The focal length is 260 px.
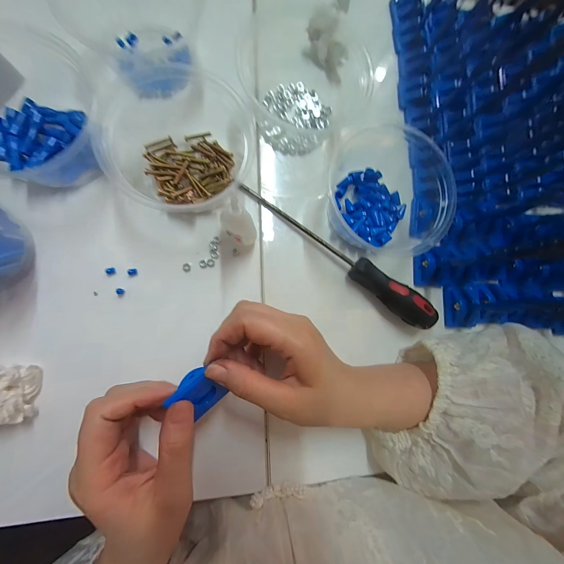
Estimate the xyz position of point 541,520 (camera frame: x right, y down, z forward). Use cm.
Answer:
(19.2, 17.6, 19.1)

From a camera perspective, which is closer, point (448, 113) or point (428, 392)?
point (428, 392)

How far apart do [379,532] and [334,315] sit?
17.1 cm

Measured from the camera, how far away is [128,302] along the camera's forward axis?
0.239m

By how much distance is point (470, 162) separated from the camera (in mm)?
292

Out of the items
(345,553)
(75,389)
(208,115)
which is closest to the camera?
(345,553)

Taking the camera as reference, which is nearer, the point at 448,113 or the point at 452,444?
the point at 452,444

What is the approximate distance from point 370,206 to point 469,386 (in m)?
0.182

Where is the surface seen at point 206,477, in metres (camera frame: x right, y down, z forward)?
(-0.067, 0.174, 0.228)

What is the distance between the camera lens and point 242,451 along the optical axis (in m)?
0.238

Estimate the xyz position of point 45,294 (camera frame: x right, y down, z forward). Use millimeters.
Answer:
(-211, 11, 229)

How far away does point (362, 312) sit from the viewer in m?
0.266

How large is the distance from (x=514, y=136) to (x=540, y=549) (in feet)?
1.267

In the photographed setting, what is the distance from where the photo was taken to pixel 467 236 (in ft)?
0.928

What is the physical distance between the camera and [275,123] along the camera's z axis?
0.267 meters

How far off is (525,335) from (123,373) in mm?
359

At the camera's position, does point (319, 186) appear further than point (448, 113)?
No

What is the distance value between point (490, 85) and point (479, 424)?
373 millimetres

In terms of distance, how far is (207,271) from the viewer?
25.0cm

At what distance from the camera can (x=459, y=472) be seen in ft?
0.629

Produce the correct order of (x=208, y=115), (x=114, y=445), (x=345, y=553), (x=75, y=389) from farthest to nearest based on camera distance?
(x=208, y=115)
(x=75, y=389)
(x=345, y=553)
(x=114, y=445)

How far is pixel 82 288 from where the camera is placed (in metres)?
0.232

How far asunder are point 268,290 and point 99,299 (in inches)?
6.07
